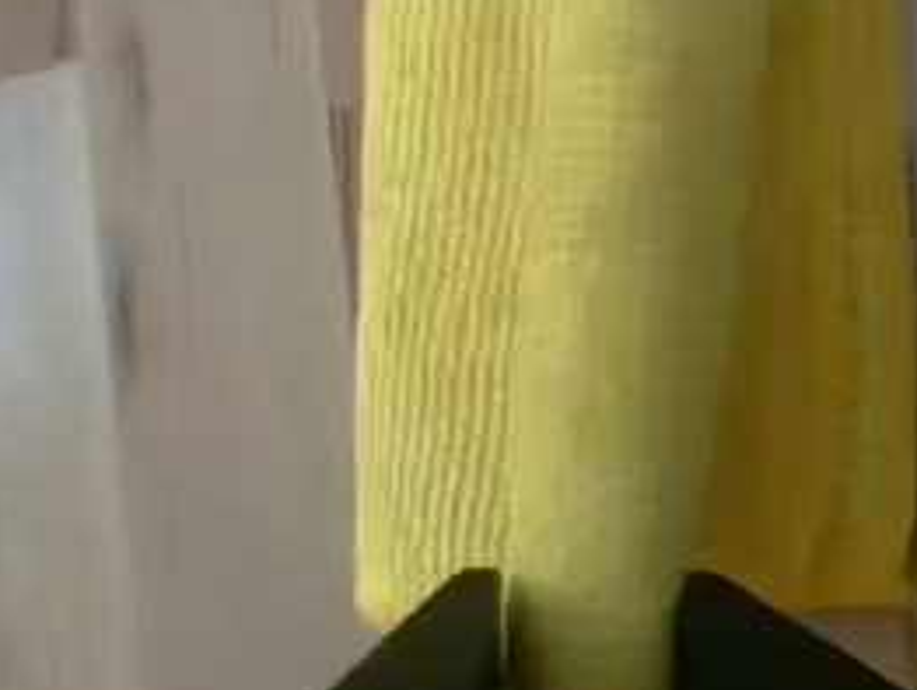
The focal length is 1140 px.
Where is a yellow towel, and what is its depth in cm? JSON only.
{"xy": [638, 250], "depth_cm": 9.9}
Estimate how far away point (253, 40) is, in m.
0.172
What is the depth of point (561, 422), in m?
0.100
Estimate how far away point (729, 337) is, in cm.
10.3
